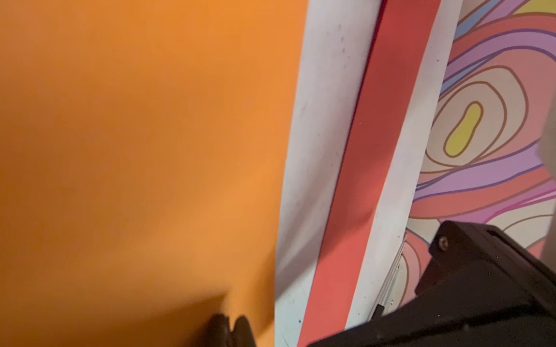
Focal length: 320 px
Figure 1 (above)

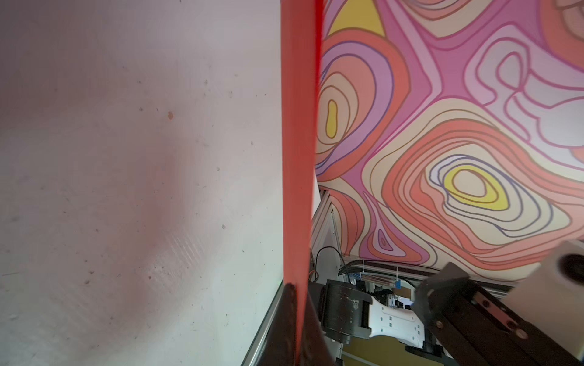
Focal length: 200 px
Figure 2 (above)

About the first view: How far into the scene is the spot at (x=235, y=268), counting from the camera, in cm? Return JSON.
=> {"estimate_cm": 9.9}
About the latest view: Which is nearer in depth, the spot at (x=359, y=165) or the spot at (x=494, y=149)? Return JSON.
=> {"estimate": "spot at (x=494, y=149)"}
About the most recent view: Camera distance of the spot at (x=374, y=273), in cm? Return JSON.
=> {"estimate_cm": 73.2}
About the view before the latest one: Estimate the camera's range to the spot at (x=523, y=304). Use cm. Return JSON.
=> {"estimate_cm": 12.8}
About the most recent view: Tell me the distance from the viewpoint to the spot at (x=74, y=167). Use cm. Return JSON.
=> {"estimate_cm": 14.5}
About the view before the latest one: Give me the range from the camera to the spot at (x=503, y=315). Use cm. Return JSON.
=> {"estimate_cm": 12.7}
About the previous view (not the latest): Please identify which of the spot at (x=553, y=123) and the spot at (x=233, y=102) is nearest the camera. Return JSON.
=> {"estimate": "spot at (x=233, y=102)"}
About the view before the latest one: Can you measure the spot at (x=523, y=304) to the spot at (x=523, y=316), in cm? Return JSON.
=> {"estimate_cm": 0.6}
